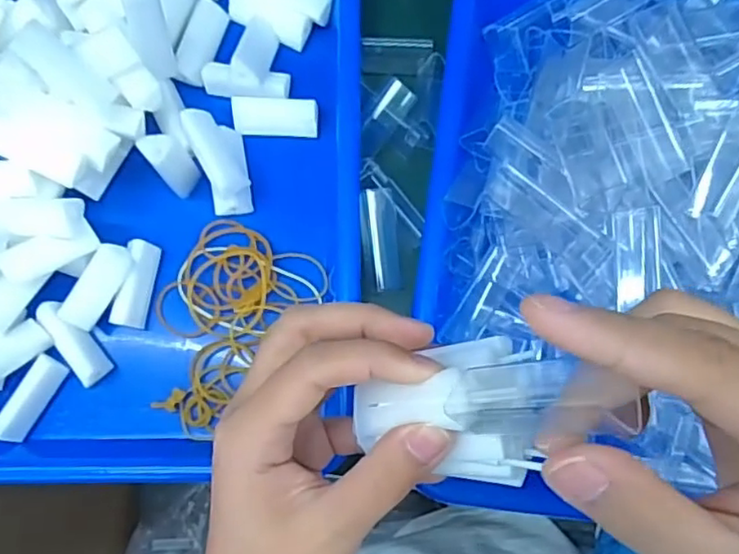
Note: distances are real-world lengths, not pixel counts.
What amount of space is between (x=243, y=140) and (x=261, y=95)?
0.089 ft

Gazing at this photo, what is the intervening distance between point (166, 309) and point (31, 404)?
0.083 metres

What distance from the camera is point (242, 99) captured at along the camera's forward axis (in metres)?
0.357

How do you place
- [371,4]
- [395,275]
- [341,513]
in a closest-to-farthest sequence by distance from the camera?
[341,513]
[395,275]
[371,4]

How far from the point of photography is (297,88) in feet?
1.236

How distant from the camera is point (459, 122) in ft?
1.115

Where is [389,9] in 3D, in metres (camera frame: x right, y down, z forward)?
(0.013, -0.155, 0.390)

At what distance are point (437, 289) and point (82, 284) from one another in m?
0.182

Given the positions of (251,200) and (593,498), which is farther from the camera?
(251,200)

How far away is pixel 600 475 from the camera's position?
0.147m

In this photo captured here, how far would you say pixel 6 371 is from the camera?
0.333m

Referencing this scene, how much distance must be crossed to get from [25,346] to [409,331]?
8.96 inches

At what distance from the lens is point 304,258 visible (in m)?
0.352

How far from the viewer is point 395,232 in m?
0.341

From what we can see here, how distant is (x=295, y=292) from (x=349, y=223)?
0.049m

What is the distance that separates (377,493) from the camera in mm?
197

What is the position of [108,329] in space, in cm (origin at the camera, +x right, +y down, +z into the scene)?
(-14.1, 3.0, 34.8)

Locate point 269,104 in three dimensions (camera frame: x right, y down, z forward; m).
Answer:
(-0.053, -0.092, 0.358)

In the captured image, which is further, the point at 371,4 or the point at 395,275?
the point at 371,4

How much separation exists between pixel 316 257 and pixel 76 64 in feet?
0.481

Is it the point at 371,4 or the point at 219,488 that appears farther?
the point at 371,4

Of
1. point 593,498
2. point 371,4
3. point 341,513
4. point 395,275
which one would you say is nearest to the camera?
point 593,498

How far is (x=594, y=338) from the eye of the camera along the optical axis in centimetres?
14.0
